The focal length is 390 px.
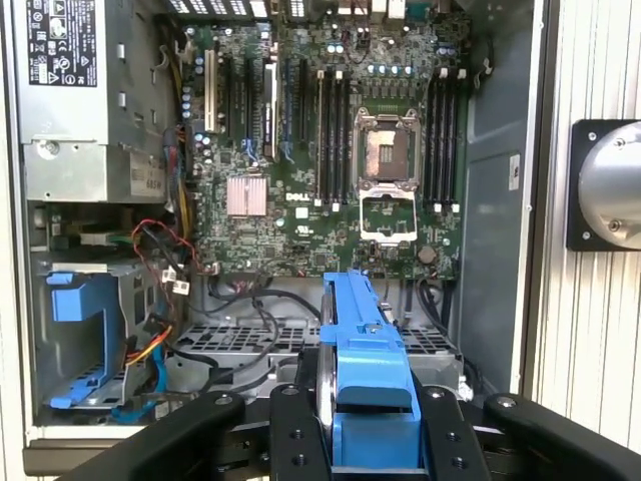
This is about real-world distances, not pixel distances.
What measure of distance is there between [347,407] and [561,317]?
509mm

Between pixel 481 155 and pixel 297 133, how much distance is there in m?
0.201

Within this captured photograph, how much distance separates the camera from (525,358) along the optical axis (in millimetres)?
322

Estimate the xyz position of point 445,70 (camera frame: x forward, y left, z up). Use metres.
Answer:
(0.424, -0.134, 0.187)

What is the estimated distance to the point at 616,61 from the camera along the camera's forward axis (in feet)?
1.536

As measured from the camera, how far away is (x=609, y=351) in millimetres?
507

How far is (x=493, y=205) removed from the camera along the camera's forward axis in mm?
383

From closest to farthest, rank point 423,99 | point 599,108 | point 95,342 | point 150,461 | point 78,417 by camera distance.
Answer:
point 150,461 → point 78,417 → point 95,342 → point 423,99 → point 599,108

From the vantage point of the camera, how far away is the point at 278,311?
476 mm

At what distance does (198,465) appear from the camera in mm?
90

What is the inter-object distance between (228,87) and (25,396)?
347 mm

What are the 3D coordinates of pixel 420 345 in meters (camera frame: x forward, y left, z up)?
(0.424, -0.106, -0.111)

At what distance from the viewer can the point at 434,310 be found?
482 mm

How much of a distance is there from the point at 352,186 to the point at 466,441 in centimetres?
38.5

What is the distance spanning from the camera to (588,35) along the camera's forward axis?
463 millimetres

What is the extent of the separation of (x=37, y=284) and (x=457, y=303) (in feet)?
1.410

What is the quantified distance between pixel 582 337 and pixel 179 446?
0.564 meters

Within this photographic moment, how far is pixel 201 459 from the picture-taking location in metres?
0.091

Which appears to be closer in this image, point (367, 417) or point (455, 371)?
point (367, 417)

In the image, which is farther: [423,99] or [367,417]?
[423,99]

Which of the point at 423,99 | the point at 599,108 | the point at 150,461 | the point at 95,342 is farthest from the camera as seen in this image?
the point at 599,108

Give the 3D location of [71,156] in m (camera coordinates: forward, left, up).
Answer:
(0.301, 0.194, 0.067)

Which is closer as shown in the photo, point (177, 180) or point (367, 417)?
point (367, 417)
